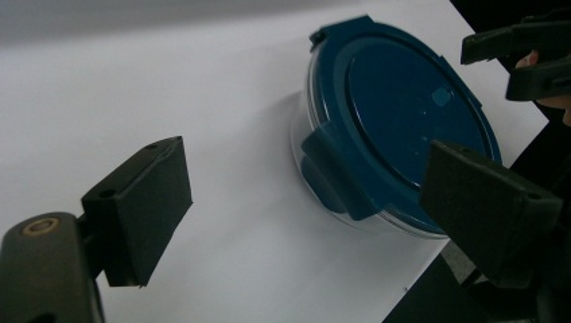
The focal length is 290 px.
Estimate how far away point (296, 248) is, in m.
0.19
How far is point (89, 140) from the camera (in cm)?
15.8
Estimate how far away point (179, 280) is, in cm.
15.0
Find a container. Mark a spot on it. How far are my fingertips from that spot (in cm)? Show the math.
Where the fingertips would meet: at (298, 149), depth ≈ 10.8 cm
Container: at (389, 100), depth ≈ 17.1 cm
Forward = object depth - fingertip depth = 17.1 - 10.8 = 6.3 cm
Right of the fingertips ≈ 5.6 cm
Down from the fingertips ≈ -3.1 cm
Distance = √(forward² + right² + down²) = √(6.3² + 5.6² + (-3.1)²) = 9.0 cm
